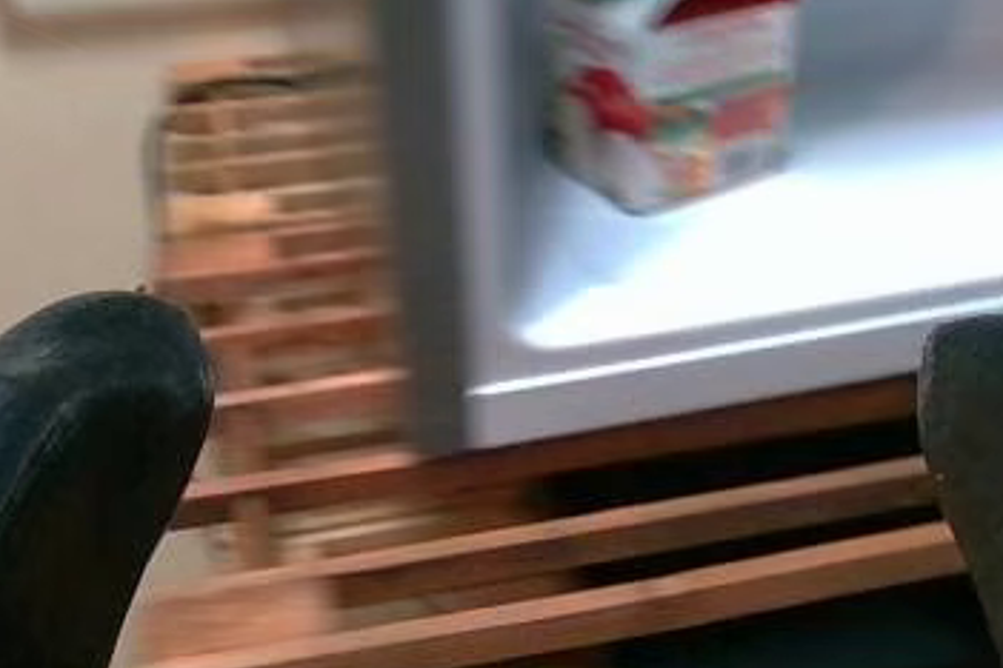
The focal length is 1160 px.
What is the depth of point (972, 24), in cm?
56.2
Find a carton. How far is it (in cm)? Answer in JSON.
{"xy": [670, 41], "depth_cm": 40.5}
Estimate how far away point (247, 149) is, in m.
0.630
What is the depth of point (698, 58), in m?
0.412
